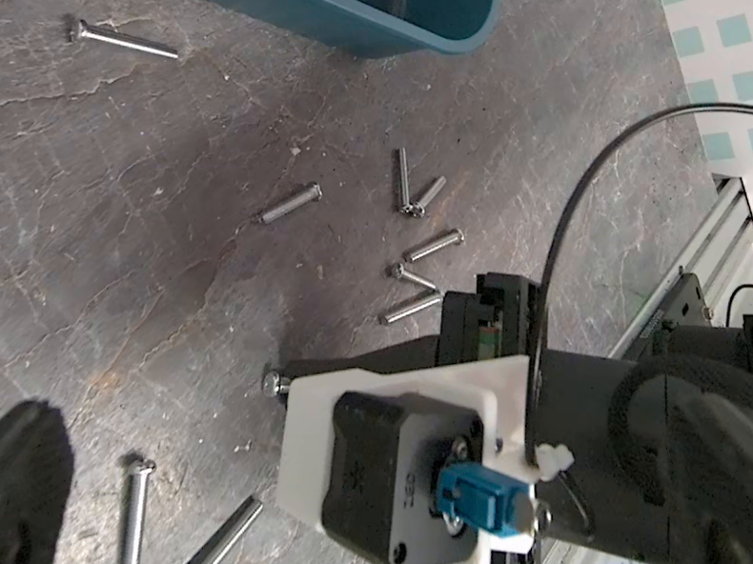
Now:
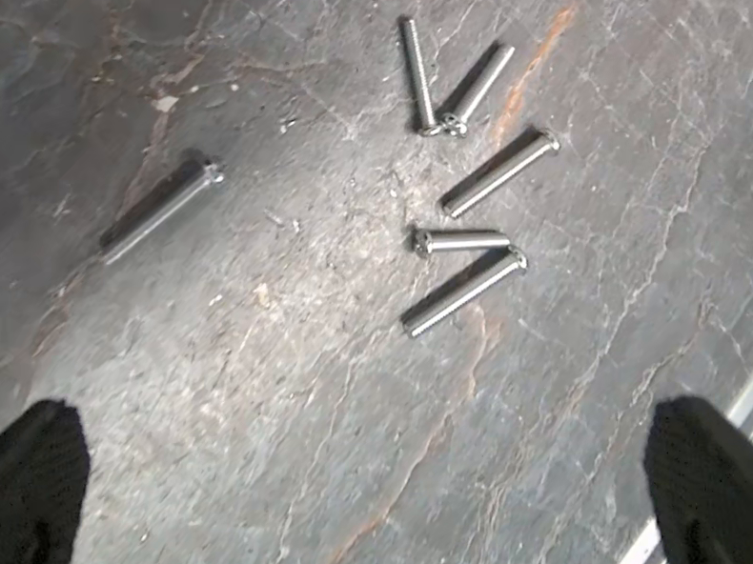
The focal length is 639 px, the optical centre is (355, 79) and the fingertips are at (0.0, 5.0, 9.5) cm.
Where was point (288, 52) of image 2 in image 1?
[348, 145]
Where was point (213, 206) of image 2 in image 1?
[308, 211]
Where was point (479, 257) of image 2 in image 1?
[420, 291]
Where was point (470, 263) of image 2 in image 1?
[416, 293]
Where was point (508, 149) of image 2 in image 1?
[437, 235]
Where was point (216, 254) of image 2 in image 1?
[304, 239]
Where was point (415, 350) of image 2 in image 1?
[384, 335]
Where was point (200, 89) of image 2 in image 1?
[310, 149]
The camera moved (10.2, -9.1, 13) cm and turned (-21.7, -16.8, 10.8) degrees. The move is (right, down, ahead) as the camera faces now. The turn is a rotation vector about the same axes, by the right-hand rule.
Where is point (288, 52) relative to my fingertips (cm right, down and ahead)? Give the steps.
Same point in image 1: (348, 145)
Lens distortion: small
With the camera's turn undone = (348, 145) rotated by (21.7, 16.8, -10.8) degrees = (534, -124)
Parallax in x = 534 − 288 = 246 px
Pixels from centre = 534 − 355 = 179 px
Depth = (focal length × move right − pixels from centre × move ahead) ÷ parallax = (639 × 10.2 − 179 × 13) ÷ 246 = (6517.8 − 2327) ÷ 246 = 4190.8 ÷ 246 = 17.0 cm
Right of the camera = (x − centre x) × depth ÷ focal length = (288 − 355) × 17.0 ÷ 639 = -1.8 cm
Down from the camera = (y − centre y) × depth ÷ focal length = (52 − 79) × 17.0 ÷ 639 = -0.7 cm
Offset = (right, down, depth) − fingertips = (-1.8, -0.7, 17.0) − (0.0, 5.0, 9.5) = (-1.8, -5.7, 7.5) cm
If I closed now, would that point be between the fingertips? no
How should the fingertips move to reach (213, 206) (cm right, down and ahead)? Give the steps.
Same point in image 1: (308, 211)
Lens distortion: small
With the camera's turn undone = (308, 211) rotated by (21.7, 16.8, -10.8) degrees = (502, -46)
Parallax in x = 502 − 213 = 289 px
Pixels from centre = 502 − 355 = 147 px
Depth = (focal length × move right − pixels from centre × move ahead) ÷ parallax = (639 × 10.2 − 147 × 13) ÷ 289 = (6517.8 − 1911) ÷ 289 = 4606.8 ÷ 289 = 15.9 cm
Right of the camera ≈ -3.5 cm
Down from the camera ≈ 3.0 cm
Offset = (right, down, depth) − fingertips = (-3.5, 3.0, 15.9) − (0.0, 5.0, 9.5) = (-3.5, -2.0, 6.4) cm
If I closed now, would that point be between the fingertips? no
